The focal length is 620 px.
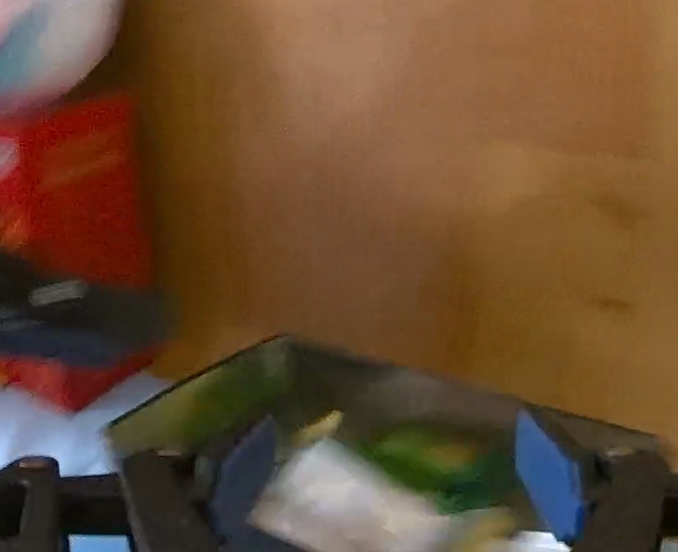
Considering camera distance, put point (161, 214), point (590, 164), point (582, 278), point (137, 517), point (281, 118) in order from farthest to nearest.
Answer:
1. point (161, 214)
2. point (281, 118)
3. point (582, 278)
4. point (590, 164)
5. point (137, 517)

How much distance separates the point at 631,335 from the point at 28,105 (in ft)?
1.221

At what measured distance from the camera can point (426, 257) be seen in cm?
33.8

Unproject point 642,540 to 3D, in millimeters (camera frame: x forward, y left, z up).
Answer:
(65, -36, -33)

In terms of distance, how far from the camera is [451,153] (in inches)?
12.01

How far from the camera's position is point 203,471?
0.287 ft

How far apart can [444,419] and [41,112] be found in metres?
0.289

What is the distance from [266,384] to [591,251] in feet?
0.563

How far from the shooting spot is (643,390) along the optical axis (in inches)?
11.92

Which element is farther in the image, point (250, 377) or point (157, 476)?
point (250, 377)

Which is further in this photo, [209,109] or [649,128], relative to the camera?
[209,109]

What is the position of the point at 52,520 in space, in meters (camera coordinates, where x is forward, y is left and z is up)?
(0.071, 0.038, -0.031)

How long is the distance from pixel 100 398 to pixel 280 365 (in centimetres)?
17.5

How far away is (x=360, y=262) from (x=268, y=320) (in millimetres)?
86

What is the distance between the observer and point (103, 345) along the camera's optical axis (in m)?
0.177

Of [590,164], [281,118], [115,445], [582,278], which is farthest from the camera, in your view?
[281,118]

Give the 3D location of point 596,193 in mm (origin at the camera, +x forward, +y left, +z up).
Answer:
(272, -119, 39)

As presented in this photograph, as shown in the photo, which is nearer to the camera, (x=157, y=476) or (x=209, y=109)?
(x=157, y=476)

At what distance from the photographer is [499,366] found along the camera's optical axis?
343 mm

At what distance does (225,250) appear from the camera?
412 mm

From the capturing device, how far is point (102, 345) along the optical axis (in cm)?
17.7

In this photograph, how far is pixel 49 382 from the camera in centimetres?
38.4

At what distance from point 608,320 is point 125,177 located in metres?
0.317
